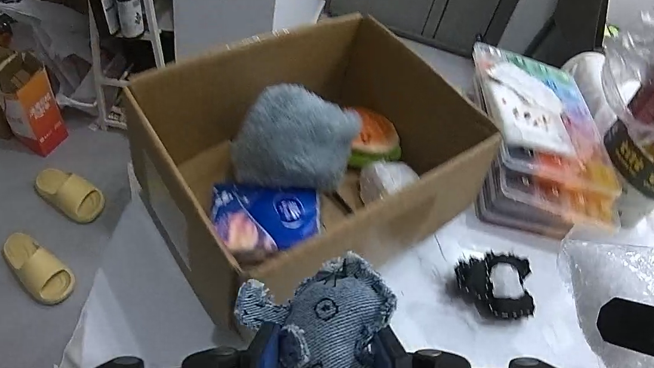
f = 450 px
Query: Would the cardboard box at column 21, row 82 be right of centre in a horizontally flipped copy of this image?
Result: Yes.
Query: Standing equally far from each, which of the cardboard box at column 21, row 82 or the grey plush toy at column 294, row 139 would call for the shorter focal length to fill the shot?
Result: The cardboard box.
